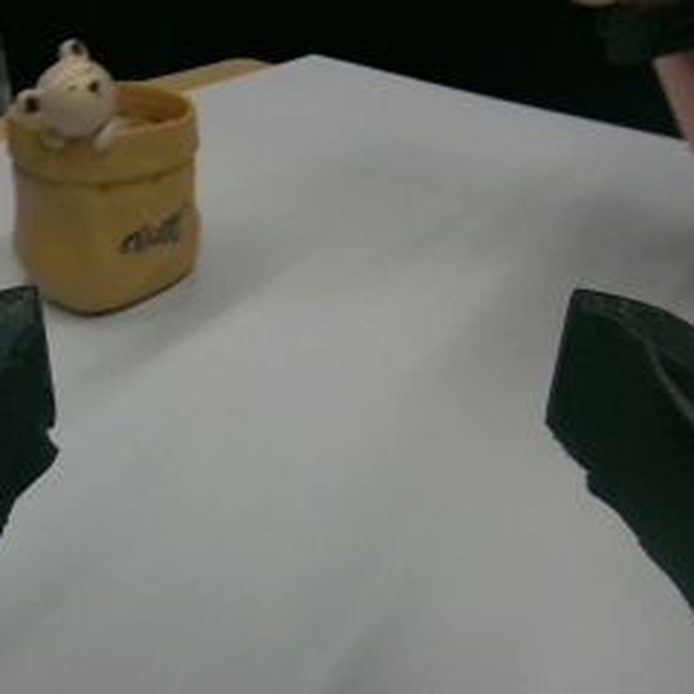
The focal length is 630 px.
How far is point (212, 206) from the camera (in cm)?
36.6
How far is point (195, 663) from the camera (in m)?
0.16
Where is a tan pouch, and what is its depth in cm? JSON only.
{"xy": [108, 218], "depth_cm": 24.8}
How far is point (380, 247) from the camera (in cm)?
33.8
